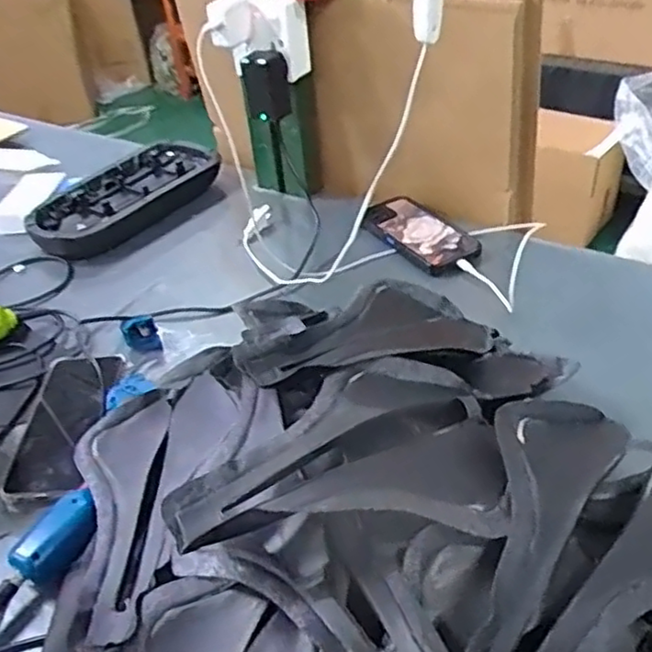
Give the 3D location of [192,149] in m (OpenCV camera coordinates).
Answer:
(-0.197, -0.260, 1.001)

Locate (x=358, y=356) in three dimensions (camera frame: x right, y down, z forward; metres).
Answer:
(0.025, 0.024, 0.523)

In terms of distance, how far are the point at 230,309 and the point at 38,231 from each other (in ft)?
1.07

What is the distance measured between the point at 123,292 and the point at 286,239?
0.22m

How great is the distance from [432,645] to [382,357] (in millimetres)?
216

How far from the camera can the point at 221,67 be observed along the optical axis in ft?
2.60

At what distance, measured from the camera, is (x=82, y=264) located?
871 millimetres

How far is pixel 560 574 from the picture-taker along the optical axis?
38.5 cm

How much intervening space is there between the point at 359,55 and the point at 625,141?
122.4 centimetres

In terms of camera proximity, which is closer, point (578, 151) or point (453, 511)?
point (453, 511)

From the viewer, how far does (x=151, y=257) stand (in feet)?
2.92

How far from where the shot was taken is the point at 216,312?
2.536 ft

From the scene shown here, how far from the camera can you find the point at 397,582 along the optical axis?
0.39m

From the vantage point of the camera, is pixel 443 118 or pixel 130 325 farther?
pixel 443 118

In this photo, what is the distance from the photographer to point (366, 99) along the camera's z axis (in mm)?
935

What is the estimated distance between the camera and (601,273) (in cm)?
73.9

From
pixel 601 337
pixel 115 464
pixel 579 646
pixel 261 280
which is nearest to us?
pixel 579 646

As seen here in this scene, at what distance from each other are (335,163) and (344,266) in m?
0.28

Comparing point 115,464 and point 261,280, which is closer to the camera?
point 115,464

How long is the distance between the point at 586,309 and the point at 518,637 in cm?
42.3

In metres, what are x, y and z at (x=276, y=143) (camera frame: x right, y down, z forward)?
(-0.065, -0.242, 0.901)

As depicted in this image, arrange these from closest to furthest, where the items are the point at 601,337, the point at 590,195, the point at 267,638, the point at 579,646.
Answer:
the point at 579,646 < the point at 267,638 < the point at 601,337 < the point at 590,195

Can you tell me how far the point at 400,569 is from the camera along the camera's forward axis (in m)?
0.40
